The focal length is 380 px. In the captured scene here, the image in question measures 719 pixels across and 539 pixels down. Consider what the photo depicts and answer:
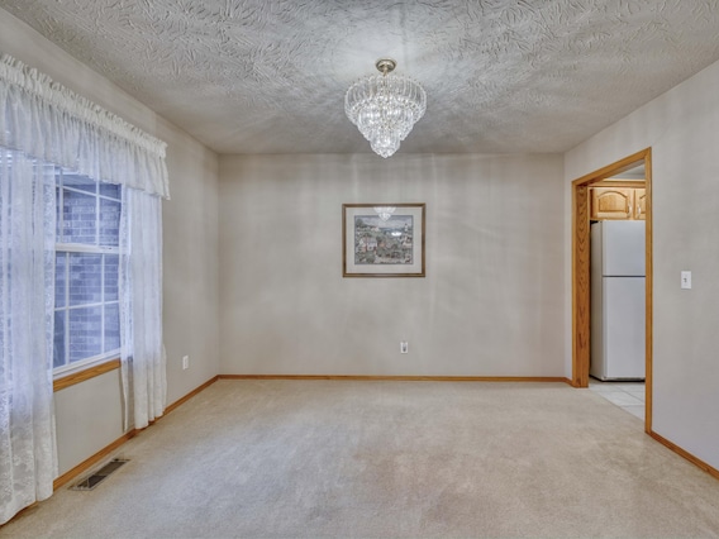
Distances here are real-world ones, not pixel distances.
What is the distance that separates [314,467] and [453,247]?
2.61 m

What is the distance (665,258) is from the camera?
101 inches

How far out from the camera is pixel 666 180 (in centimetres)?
256

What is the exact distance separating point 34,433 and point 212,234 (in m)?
2.43

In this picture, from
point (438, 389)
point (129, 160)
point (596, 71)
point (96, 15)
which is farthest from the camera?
point (438, 389)

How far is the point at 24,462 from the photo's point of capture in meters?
1.92

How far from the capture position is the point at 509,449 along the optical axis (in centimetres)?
252

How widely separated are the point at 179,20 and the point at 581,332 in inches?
162

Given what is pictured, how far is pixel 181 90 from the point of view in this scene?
8.80 ft

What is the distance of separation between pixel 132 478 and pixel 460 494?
6.17ft

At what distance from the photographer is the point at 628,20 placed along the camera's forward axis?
180 centimetres

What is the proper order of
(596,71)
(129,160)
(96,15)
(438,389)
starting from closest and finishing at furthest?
(96,15) → (596,71) → (129,160) → (438,389)

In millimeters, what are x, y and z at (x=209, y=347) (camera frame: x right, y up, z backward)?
(-1569, -819, -4071)

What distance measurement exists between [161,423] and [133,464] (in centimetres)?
65

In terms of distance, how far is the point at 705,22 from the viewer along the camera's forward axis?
1.79m

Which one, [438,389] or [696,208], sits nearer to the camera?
[696,208]

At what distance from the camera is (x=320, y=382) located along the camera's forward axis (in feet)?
13.4

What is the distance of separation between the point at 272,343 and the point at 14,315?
8.21ft

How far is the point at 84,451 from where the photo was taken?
2.41 metres

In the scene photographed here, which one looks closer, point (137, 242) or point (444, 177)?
point (137, 242)

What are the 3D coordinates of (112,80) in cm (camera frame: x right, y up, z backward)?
(-162, 124, -257)

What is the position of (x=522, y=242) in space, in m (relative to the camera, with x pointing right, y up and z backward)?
(1.77, 0.30, -4.02)

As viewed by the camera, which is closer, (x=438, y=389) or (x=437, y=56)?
(x=437, y=56)
